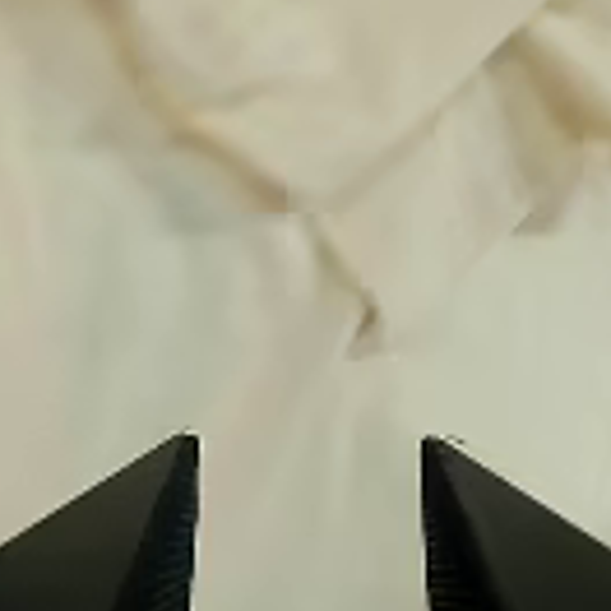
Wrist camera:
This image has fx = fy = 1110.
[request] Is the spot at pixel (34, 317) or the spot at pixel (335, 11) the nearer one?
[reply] spot at pixel (34, 317)
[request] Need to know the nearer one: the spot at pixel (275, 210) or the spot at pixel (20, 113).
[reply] spot at pixel (20, 113)
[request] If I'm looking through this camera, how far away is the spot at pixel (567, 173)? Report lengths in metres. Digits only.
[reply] 0.438
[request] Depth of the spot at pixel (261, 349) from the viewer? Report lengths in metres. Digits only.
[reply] 0.346
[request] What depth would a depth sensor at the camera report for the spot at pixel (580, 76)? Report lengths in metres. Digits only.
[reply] 0.430
